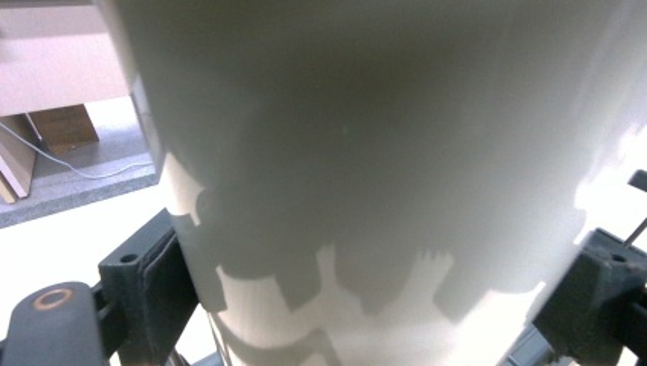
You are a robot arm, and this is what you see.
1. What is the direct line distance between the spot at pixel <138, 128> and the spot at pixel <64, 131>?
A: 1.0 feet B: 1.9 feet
A
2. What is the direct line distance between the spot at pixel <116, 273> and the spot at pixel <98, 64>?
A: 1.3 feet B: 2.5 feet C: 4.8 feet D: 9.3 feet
C
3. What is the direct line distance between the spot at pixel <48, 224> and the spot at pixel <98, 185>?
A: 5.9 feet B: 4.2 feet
B
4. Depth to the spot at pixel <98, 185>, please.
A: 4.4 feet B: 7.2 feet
A
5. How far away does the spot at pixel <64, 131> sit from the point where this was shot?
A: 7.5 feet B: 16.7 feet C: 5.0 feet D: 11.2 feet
C
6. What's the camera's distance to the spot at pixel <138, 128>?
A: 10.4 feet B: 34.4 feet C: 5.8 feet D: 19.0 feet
C
